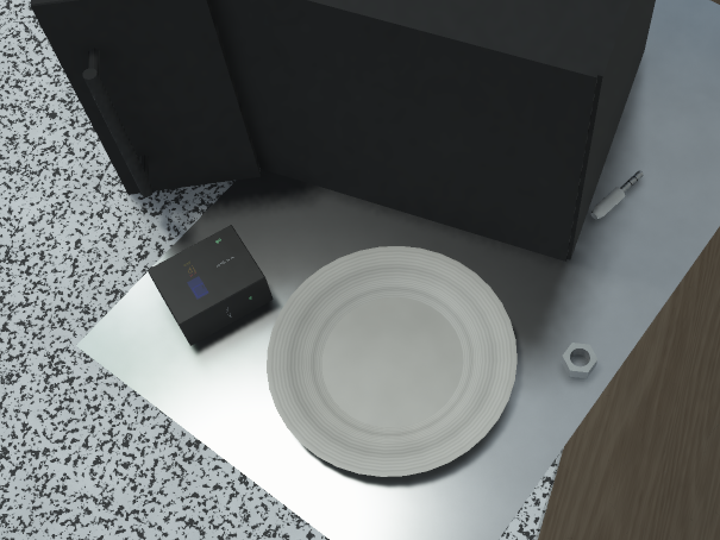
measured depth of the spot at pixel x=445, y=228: 96.8 cm
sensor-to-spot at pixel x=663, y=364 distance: 172.0 cm
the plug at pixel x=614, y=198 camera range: 95.4 cm
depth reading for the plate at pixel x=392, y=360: 90.6 cm
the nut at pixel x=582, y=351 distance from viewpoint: 89.0 cm
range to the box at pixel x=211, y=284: 91.2 cm
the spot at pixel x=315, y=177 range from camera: 99.0 cm
